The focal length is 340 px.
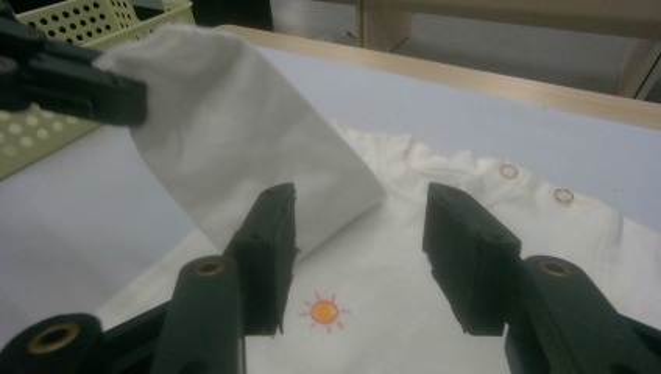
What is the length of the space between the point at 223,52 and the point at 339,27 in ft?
8.32

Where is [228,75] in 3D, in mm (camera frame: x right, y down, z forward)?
(-51, -56, 168)

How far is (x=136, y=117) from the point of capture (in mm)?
156

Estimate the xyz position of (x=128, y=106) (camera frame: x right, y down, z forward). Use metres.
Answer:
(-0.090, -0.036, 0.150)

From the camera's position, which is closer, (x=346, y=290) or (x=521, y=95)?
(x=346, y=290)

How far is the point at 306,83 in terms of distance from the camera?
16.31 inches

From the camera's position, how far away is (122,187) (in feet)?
0.98

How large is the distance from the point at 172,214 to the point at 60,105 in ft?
0.46

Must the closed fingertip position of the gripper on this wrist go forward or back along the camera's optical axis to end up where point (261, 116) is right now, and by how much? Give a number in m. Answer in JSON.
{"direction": "forward", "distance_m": 0.068}

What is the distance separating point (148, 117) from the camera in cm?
16.2

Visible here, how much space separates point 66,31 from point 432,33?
2.23 metres

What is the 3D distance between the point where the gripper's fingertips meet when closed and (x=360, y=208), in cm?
12.3

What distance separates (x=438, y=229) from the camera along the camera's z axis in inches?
3.43

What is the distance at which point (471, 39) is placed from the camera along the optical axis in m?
2.15

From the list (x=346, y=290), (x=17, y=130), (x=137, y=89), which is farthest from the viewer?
(x=17, y=130)

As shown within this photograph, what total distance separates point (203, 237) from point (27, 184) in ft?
0.68

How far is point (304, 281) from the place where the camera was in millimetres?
213

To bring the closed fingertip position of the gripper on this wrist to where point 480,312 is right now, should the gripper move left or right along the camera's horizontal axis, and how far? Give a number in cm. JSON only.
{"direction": "right", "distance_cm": 2.4}

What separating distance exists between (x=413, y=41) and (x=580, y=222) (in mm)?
2233

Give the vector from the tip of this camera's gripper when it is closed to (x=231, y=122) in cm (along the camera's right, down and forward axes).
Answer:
(-6.0, -4.0, 6.3)

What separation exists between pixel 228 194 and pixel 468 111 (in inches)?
10.30

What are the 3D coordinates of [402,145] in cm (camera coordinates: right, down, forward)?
(6.2, -3.6, 28.8)

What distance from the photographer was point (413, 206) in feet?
0.81

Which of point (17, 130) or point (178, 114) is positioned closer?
point (178, 114)

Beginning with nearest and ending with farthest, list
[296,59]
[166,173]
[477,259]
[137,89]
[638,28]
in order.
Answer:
1. [477,259]
2. [137,89]
3. [166,173]
4. [296,59]
5. [638,28]

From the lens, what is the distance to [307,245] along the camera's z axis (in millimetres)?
223

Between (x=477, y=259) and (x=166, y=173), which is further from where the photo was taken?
(x=166, y=173)
